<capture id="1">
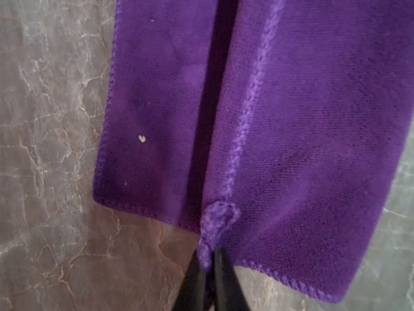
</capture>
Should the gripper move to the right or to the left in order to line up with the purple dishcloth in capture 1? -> right
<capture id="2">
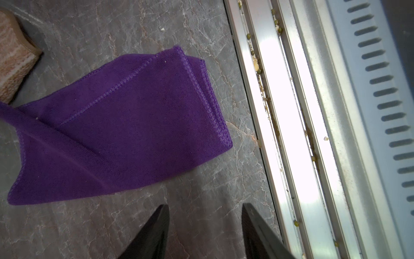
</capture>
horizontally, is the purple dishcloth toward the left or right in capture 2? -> left
